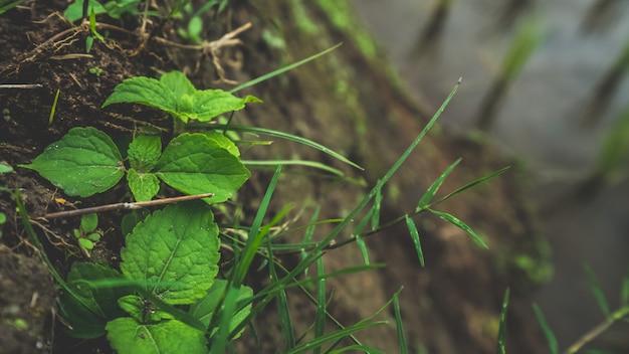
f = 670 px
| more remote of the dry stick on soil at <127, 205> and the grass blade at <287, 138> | the grass blade |
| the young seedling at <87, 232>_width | 1.5 centimetres |
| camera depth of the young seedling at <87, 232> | 37.8 centimetres |
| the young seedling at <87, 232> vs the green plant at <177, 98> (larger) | the green plant |
